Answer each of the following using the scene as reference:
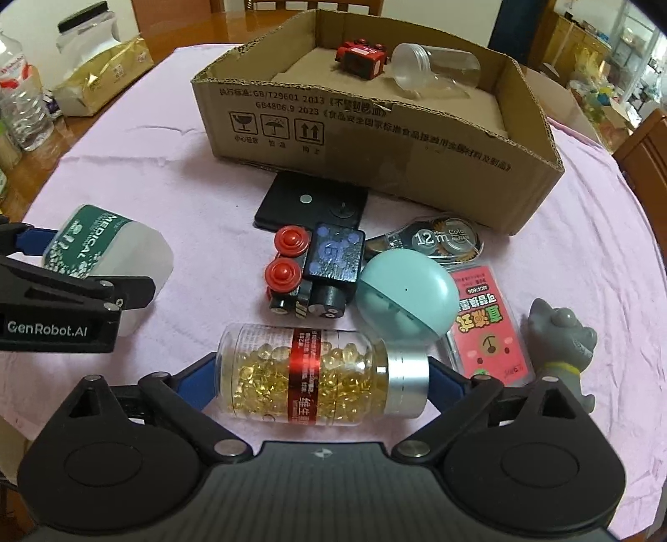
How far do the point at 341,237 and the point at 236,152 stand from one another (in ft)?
0.38

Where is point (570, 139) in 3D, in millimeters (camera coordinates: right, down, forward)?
(337, -200, 287)

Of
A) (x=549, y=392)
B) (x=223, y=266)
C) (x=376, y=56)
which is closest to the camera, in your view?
(x=549, y=392)

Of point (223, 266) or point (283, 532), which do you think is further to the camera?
point (223, 266)

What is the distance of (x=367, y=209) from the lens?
0.690ft

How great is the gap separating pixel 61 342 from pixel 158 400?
0.05 meters

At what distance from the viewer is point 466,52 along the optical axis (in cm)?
24.1

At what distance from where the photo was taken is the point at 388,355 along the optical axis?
0.12 meters

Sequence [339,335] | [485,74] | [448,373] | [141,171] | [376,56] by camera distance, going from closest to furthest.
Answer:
[448,373]
[339,335]
[141,171]
[376,56]
[485,74]

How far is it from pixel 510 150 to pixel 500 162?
0.036ft

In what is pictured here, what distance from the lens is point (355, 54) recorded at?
0.25 metres

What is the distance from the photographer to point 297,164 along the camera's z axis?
21.2cm

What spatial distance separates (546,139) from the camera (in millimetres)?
157

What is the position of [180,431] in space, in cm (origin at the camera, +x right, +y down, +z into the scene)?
(-3.4, 3.4, 6.2)

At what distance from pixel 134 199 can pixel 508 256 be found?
0.964 feet

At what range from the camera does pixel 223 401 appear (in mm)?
111

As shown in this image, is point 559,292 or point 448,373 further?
point 559,292

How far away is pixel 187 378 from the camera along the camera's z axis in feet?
0.33

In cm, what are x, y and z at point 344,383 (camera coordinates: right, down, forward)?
(0.8, 3.6, 11.2)

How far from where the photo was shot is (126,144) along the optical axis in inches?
9.49

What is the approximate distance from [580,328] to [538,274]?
0.219ft

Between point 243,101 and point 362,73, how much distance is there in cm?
17.3

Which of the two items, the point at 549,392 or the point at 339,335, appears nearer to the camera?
the point at 549,392
